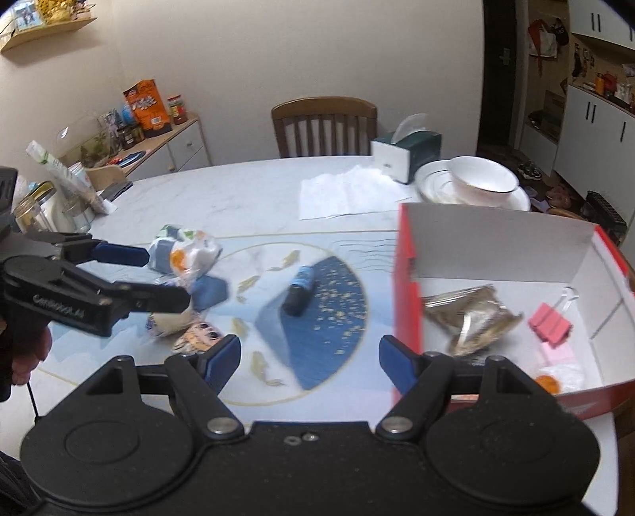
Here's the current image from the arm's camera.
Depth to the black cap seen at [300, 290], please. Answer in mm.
The depth is 338 mm.
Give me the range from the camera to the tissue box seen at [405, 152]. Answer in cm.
Estimated at 48.6 cm.
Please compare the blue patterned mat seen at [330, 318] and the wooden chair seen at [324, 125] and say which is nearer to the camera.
It's the blue patterned mat.
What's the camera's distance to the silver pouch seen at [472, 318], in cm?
Looks like 25.5 cm.
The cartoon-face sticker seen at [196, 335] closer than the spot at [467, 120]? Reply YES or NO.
YES
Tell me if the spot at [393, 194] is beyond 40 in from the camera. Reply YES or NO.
NO
